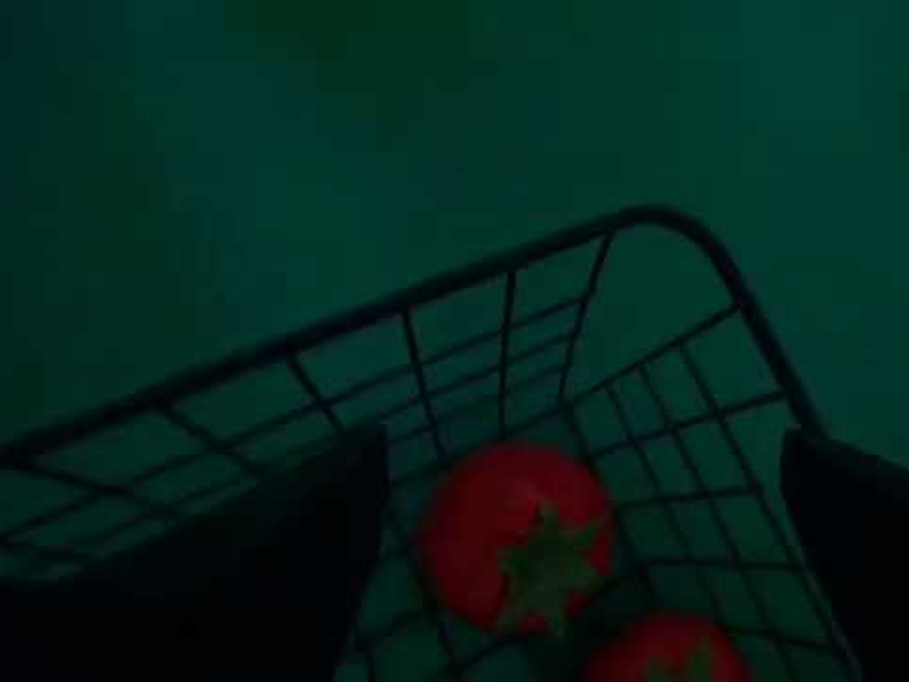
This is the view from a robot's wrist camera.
<question>Is the width of the round red tomato located at (x=517, y=521) shorter than 100 mm?
[A] Yes
[B] No</question>
<answer>A</answer>
<question>Camera directions only: what left/right, up/down and forward/back move takes the basket located at (x=593, y=349) to the round red tomato located at (x=517, y=521)?
[A] left 33 mm, down 55 mm, back 83 mm
[B] right 33 mm, up 55 mm, back 83 mm
[C] left 33 mm, up 55 mm, back 83 mm
[D] right 33 mm, down 55 mm, back 83 mm</question>
<answer>A</answer>
